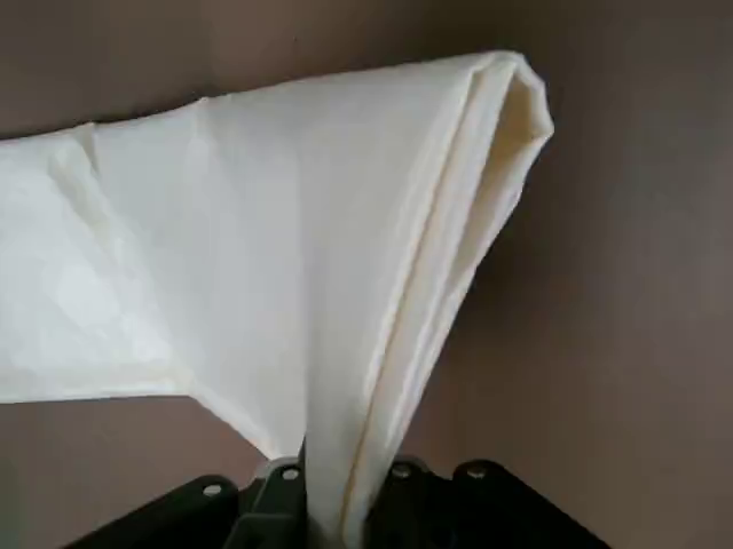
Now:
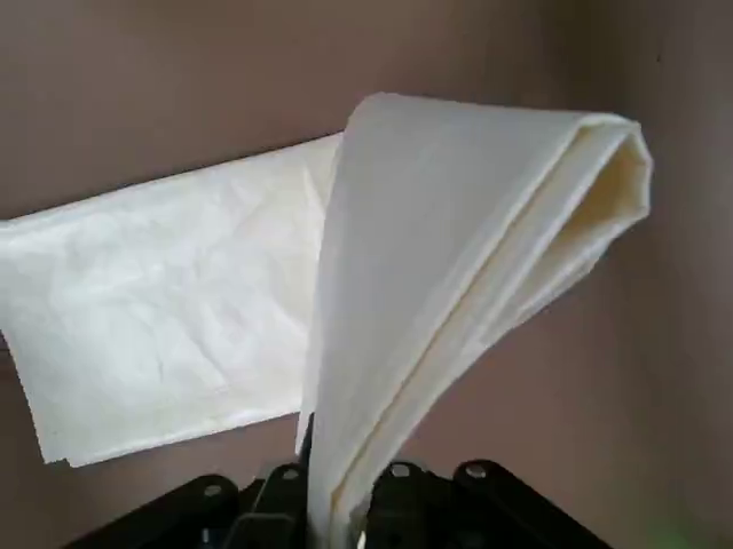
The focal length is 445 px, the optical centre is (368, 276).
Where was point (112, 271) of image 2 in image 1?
out of view
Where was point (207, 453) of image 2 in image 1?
[22, 413]
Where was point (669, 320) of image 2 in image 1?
[500, 415]
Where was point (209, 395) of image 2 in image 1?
[14, 367]
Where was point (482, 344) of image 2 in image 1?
moved
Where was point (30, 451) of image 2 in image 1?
out of view
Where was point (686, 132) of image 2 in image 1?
[569, 214]
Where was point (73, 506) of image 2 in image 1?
out of view
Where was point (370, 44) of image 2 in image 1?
[171, 27]
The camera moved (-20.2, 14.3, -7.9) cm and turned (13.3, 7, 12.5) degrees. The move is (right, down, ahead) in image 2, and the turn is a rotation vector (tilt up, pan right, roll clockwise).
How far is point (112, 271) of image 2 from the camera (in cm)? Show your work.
In image 1: out of view, so can't triangulate
Depth ≈ 40.0 cm
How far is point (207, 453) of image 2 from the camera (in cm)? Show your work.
In image 1: (22, 413)
Lens distortion: small
With the camera's turn undone = (22, 413) rotated by (-13.3, -7, -12.5) degrees = (-72, 665)
Disparity in x = -72 - 207 = -279 px
Pixels from centre = -72 - 368 = -440 px
Depth = (focal length · move right - pixels from centre · move ahead) / disparity = (445 · (-20.2) - (-440) · (-7.9)) / (-279) = (-8989 - 3476) / (-279) = -12465 / (-279) = 44.7 cm
